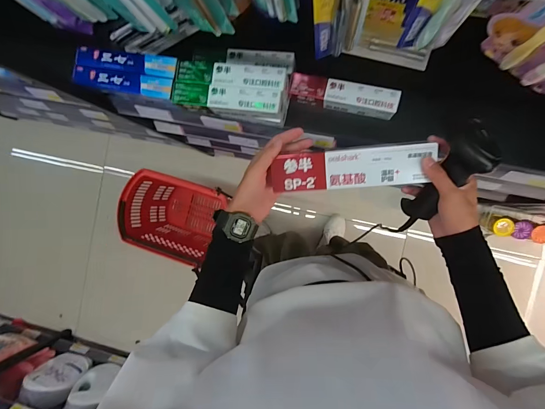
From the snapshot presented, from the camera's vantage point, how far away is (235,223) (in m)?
0.422

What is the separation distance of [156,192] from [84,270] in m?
0.646

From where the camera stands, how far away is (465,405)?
8.98 inches

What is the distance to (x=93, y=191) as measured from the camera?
1566 millimetres

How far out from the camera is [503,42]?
1.205 feet

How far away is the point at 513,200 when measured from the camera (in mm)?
954

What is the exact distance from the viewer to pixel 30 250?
1.474 meters

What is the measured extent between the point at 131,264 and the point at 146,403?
1.518 m

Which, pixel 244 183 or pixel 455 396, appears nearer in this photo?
pixel 455 396

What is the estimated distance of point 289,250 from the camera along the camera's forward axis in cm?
71.0

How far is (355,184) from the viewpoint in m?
0.424

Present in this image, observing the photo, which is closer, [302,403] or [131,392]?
[302,403]

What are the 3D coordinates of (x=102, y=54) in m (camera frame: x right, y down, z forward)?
(-0.362, -0.318, 0.635)

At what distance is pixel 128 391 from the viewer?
0.316m

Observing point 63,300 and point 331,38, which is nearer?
point 331,38

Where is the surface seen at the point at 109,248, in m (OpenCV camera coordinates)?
(-0.886, 0.238, 1.621)

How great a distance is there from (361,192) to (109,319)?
148.2 centimetres

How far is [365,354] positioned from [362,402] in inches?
2.13

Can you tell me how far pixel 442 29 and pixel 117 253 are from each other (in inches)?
68.06

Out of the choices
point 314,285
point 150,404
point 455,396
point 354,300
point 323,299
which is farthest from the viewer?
point 314,285

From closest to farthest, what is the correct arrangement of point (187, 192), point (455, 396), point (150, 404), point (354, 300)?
point (455, 396) < point (150, 404) < point (354, 300) < point (187, 192)

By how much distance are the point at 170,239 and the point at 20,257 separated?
2.827 ft

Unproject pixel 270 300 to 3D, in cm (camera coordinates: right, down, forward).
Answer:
(-0.2, 15.1, 47.0)
